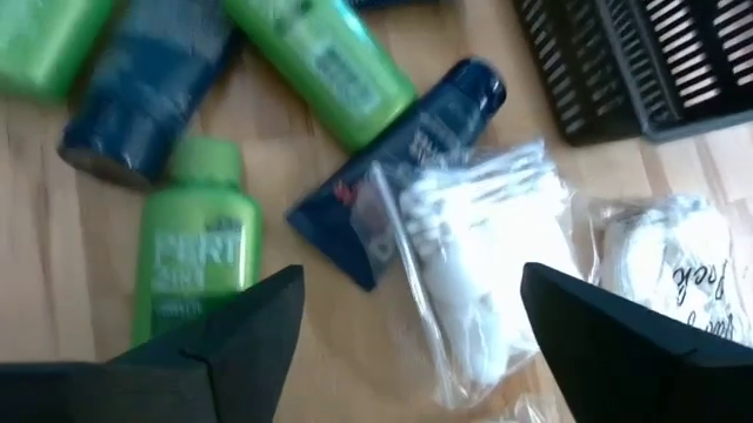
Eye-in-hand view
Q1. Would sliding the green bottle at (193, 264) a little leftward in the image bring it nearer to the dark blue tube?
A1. No

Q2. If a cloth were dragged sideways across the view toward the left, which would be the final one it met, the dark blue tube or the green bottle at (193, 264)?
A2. The green bottle

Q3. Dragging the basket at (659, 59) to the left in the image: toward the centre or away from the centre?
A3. Toward the centre

